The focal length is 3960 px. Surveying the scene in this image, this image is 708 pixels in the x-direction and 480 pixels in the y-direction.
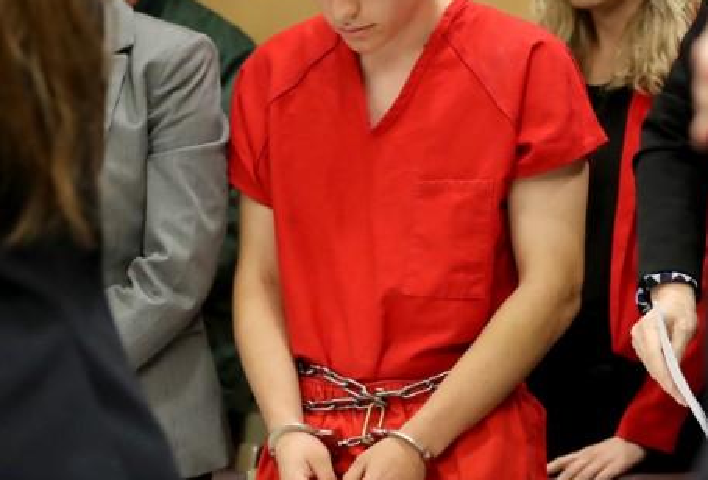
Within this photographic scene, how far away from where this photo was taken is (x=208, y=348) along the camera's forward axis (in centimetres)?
631

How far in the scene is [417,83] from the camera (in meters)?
5.77

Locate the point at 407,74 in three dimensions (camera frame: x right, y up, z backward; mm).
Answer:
(79, 245, -5836)

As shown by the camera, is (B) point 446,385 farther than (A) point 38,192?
Yes

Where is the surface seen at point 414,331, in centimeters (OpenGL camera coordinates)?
(8, -13, -561)

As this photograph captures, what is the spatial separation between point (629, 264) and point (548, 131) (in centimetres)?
53

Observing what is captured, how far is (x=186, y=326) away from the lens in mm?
6229

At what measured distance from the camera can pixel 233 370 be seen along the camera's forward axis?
278 inches

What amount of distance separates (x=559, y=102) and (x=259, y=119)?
20.6 inches

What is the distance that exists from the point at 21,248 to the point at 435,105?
3.28 meters

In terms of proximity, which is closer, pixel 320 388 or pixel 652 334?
pixel 652 334

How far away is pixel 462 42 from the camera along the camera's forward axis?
5.80m

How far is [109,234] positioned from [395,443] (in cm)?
82

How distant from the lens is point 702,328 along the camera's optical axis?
5.69m

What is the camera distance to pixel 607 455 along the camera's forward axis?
588 centimetres

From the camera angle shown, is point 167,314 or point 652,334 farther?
point 167,314

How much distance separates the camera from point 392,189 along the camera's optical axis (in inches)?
224

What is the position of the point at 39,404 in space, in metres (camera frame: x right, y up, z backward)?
(-0.19, -0.10, -2.42)

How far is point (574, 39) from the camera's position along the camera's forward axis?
22.0 ft

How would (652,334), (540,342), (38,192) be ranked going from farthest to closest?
1. (540,342)
2. (652,334)
3. (38,192)

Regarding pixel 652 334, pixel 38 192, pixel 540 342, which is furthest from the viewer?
pixel 540 342

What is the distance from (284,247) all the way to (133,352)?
1.11ft

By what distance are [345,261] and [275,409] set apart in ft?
0.82
